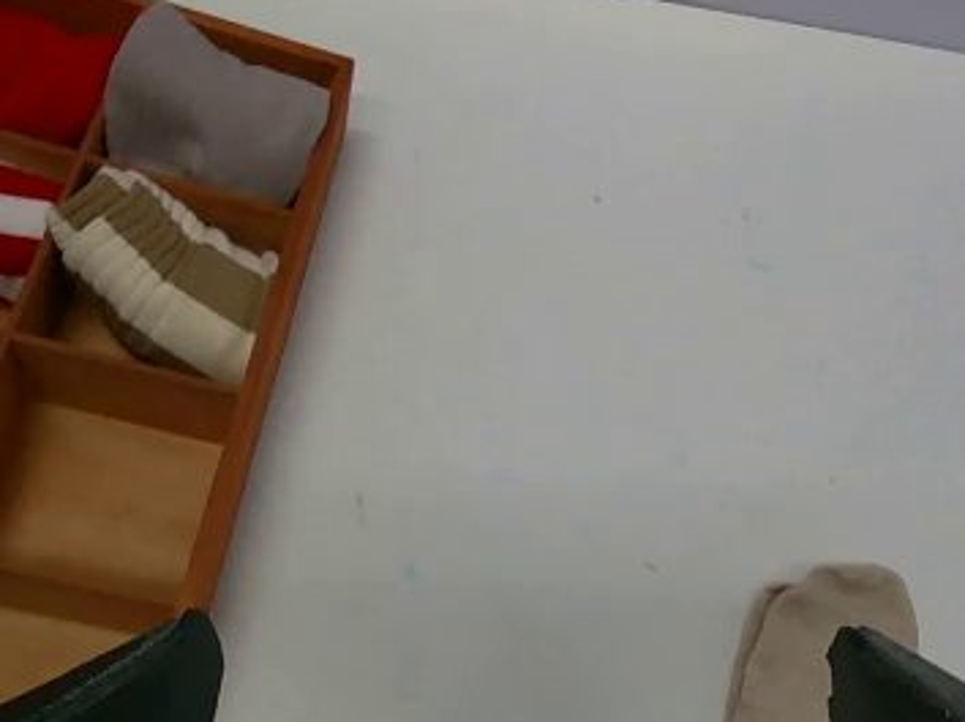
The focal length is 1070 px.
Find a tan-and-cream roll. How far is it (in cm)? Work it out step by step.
Location: (164, 268)
Endpoints: (55, 214), (257, 334)
Span in pixels = √((257 - 55)² + (334 - 214)²) = 235 px
Actual span ≈ 8.2 cm
Distance from the camera = focal length · actual span / span in pixels = 1070 · 8.2 / 235 = 37.3 cm
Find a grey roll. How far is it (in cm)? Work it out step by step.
Location: (213, 104)
Endpoints: (109, 70), (310, 154)
Span in pixels = √((310 - 109)² + (154 - 70)²) = 218 px
Actual span ≈ 8.1 cm
Distance from the camera = focal length · actual span / span in pixels = 1070 · 8.1 / 218 = 39.8 cm
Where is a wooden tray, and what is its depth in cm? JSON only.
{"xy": [273, 322], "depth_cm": 40.9}
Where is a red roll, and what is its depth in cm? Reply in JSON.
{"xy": [1, 58], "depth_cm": 42.1}
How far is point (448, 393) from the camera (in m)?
0.470
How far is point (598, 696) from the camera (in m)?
0.437
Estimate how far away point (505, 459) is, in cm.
46.5
